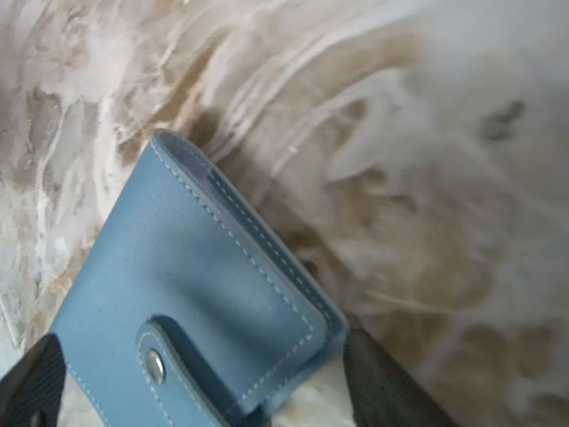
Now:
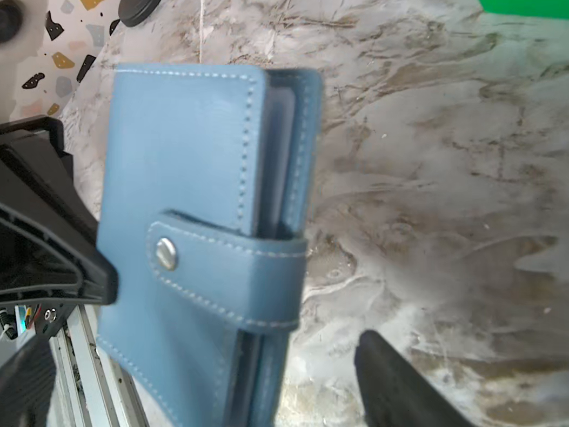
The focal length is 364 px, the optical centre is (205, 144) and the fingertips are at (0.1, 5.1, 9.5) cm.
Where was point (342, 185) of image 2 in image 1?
[25, 27]
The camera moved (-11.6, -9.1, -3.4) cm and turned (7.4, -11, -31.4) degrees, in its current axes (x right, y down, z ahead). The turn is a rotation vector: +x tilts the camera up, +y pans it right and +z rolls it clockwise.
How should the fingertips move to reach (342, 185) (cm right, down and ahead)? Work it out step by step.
Match in image 1: (25, 27)
Lens distortion: small
Without the rotation = (25, 27) rotated by (-7.4, 11, 31.4) degrees = (173, 29)
Shift in x = 173 - 342 = -169 px
Pixels from centre = 173 - 205 = -32 px
Depth = (focal length * move right - pixels from centre * move ahead) / shift = (364 * (-11.6) - (-32) * (-3.4)) / (-169) = (-4222.4 - 108.8) / (-169) = -4331.2 / (-169) = 25.6 cm
Right of the camera ≈ 9.7 cm
Down from the camera ≈ 2.7 cm
From the fingertips = (right, down, depth) - fingertips = (9.7, 2.7, 25.6) - (0.1, 5.1, 9.5) = (9.6, -2.4, 16.1) cm
Is that point where the fingertips would close? no
